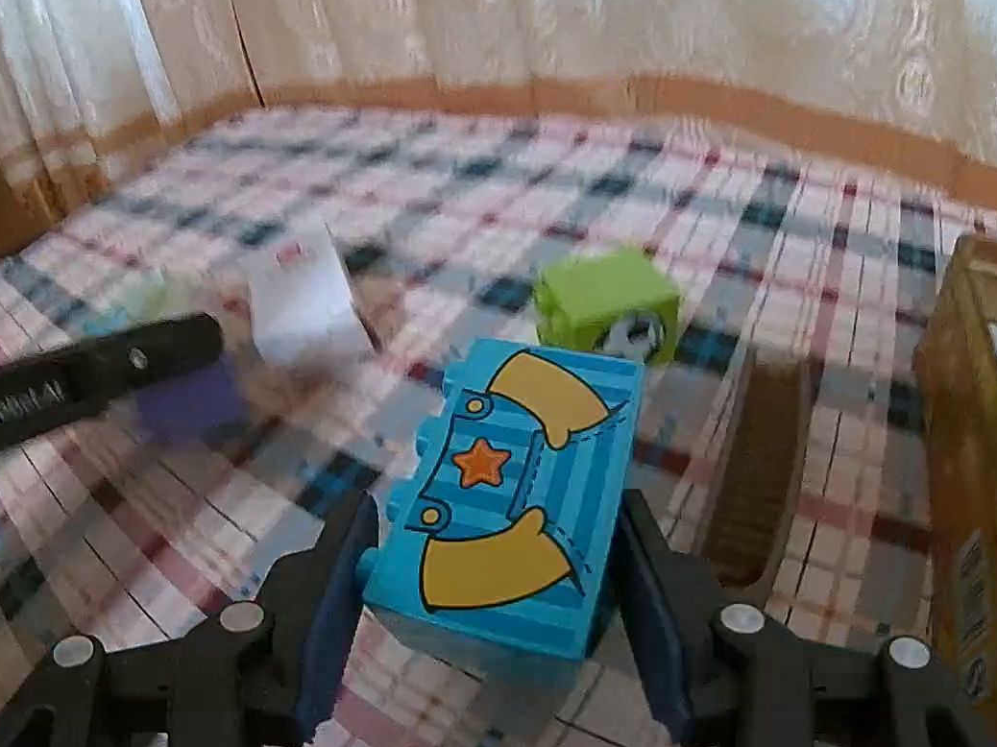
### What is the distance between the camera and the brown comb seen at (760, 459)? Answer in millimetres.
151 millimetres.

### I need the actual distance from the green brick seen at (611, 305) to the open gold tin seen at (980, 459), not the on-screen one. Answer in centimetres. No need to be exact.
12 centimetres.

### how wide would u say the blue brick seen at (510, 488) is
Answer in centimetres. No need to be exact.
4 centimetres.

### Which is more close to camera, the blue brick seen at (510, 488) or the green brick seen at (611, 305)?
The blue brick.

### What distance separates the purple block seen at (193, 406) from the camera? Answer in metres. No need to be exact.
0.19 metres.

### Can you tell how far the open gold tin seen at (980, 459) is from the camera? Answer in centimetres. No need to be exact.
11 centimetres.

